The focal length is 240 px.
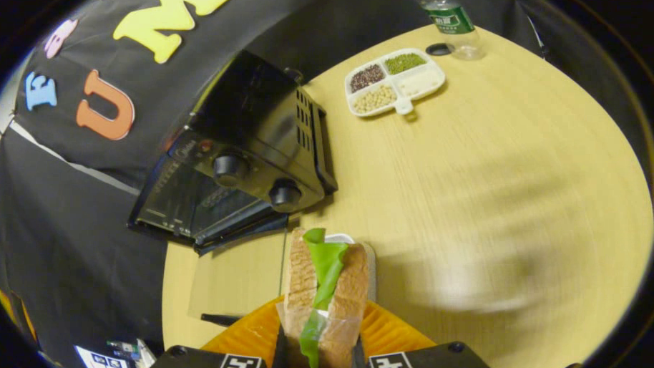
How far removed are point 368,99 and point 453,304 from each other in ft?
0.993

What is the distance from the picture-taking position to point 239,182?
0.193m

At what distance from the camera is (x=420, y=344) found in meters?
0.069

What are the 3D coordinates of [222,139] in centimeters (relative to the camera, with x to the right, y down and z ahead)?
(-8.4, -4.4, 17.1)

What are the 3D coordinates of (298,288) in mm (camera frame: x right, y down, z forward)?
(-14, 57, 99)

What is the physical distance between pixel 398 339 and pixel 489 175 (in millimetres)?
187

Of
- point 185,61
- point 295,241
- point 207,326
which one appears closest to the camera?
point 295,241

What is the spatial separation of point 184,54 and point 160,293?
3.901ft

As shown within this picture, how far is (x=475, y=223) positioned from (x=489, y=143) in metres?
0.098

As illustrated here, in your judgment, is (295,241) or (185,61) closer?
(295,241)

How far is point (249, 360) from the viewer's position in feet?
0.177

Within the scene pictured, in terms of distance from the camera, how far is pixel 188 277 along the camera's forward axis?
501mm

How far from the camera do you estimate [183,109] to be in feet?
1.988

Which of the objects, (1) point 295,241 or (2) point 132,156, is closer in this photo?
(1) point 295,241

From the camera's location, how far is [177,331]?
45.0 cm

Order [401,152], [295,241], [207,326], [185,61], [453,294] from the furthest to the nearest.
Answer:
[185,61] > [207,326] > [401,152] > [453,294] > [295,241]

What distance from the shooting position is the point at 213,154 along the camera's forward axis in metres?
0.178

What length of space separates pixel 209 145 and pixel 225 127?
0.87 inches

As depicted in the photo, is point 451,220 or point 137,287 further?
point 137,287

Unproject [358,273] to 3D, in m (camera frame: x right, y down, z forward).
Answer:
(0.016, 0.050, 0.104)

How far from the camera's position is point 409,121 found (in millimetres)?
271

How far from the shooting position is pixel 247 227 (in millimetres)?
338

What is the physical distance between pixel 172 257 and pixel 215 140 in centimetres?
77.8
